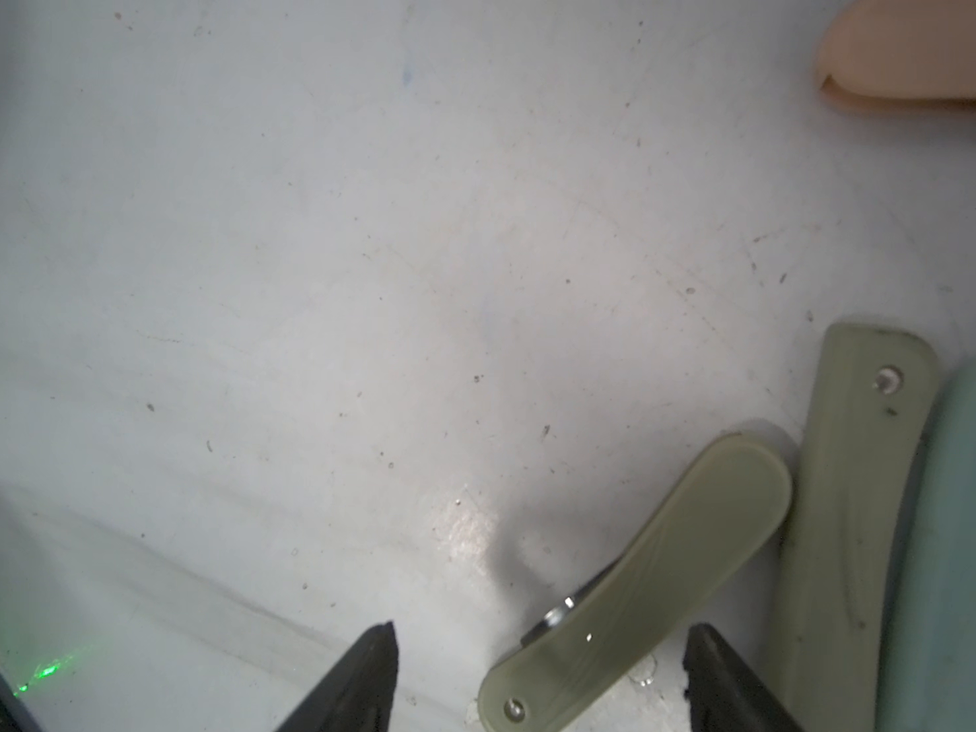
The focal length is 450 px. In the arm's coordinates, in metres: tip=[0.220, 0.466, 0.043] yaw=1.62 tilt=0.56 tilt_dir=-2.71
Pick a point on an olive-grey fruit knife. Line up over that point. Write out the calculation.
Olive-grey fruit knife: pixel (638, 597)
Going straight down, the gripper lands at: (562, 609)
Gap right in the image ≈ 0.019 m
Gap up in the image ≈ 0.006 m
Image right, in the arm's axes = (cos(yaw), sin(yaw)) = (cos(1.62), sin(1.62)) = (-0.049, 0.999)
Image up, in the arm's axes = (-sin(yaw), cos(yaw)) = (-0.999, -0.049)
Move = gap right · image right + gap up · image up = 0.019 · (-0.049, 0.999) + 0.006 · (-0.999, -0.049) = (-0.007, 0.019) m
New position = tip + move = (0.220, 0.466) + (-0.007, 0.019) = (0.213, 0.485) m
Distance to move = √((-0.007)² + 0.019²) = 0.02025 m
Lined up before the move (within 0.02 m)? 0.02025 ≥ 0.02, so no
